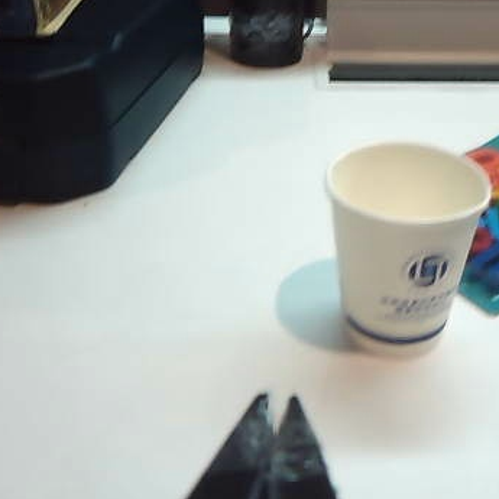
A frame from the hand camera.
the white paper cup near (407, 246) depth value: 0.276m
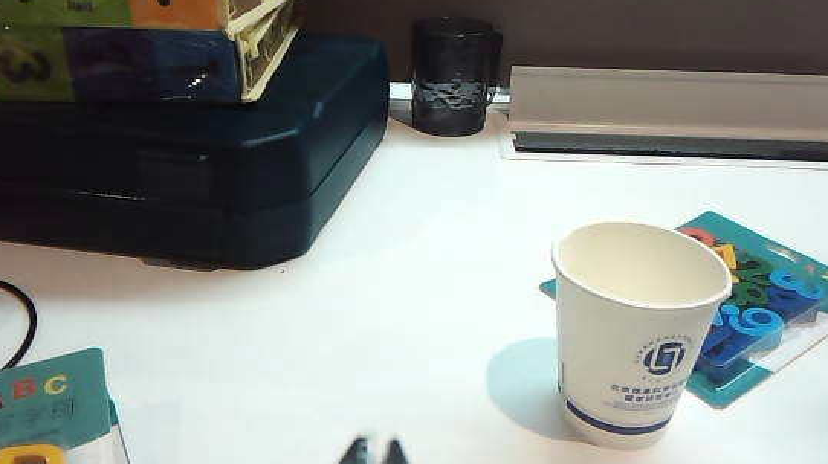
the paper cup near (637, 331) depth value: 0.281m
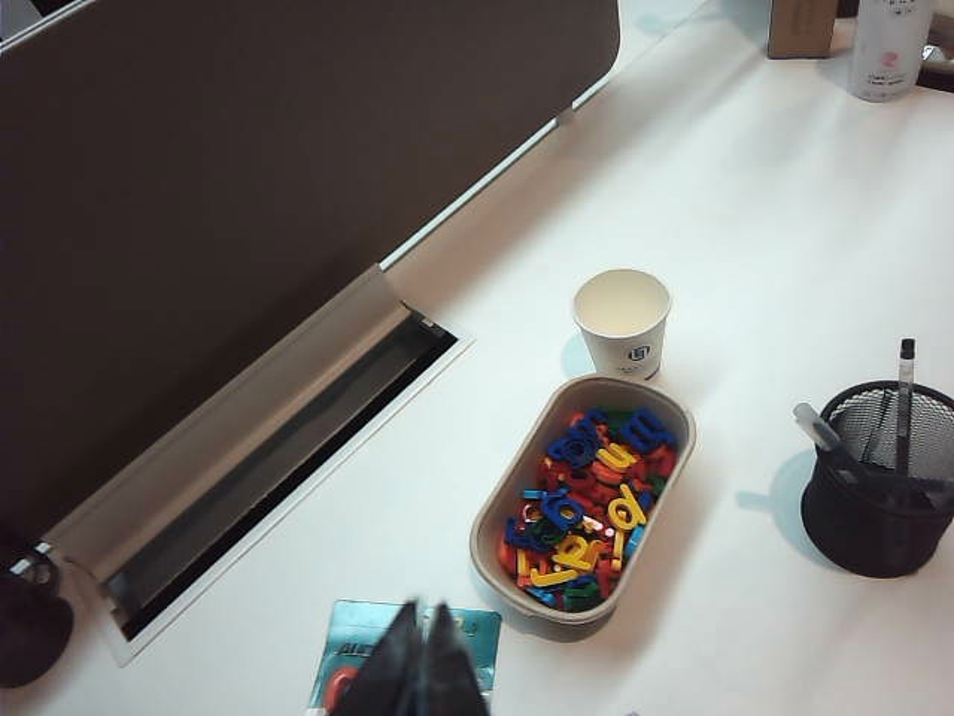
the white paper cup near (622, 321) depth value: 0.534m
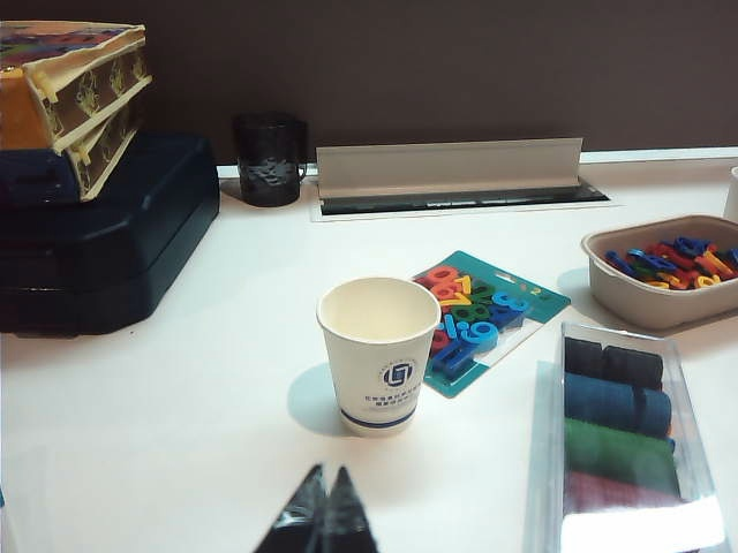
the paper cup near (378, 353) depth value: 0.292m
